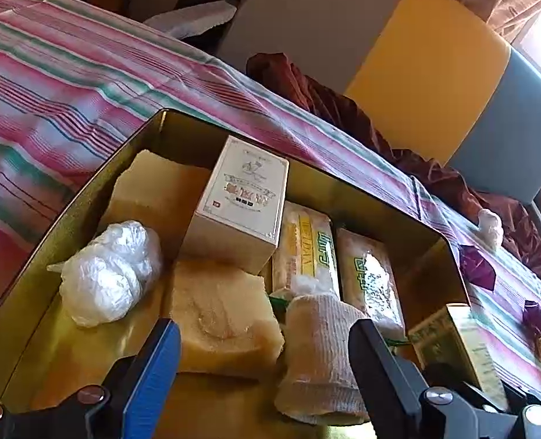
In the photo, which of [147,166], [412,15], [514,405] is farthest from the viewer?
[412,15]

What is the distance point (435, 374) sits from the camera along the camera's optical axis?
0.159 m

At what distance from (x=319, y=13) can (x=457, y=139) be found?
0.532 meters

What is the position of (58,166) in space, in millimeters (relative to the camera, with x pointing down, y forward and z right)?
(-40, 232, -158)

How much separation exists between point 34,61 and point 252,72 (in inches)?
13.29

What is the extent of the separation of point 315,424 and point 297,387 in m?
0.034

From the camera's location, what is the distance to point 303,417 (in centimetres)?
16.7

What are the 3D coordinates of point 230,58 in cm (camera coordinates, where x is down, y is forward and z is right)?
(-45.5, 93.0, -11.0)

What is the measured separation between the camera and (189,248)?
205 mm

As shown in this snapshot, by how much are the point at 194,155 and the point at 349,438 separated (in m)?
0.230

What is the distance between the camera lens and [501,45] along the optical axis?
0.813 metres

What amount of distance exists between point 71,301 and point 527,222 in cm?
89.2

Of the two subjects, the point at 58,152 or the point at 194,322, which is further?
the point at 58,152

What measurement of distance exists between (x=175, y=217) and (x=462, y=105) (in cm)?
97.4

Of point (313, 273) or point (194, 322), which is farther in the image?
point (313, 273)

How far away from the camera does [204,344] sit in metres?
0.153

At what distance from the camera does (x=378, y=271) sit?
27.1 centimetres

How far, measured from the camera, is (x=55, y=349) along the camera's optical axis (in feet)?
0.490

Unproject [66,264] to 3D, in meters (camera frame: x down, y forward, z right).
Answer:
(0.020, 0.142, -0.092)

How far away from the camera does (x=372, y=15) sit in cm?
82.6

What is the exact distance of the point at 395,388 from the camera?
7.7 cm

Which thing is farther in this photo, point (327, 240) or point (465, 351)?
point (327, 240)

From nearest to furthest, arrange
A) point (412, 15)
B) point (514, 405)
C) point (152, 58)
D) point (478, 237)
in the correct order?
point (514, 405) → point (152, 58) → point (478, 237) → point (412, 15)
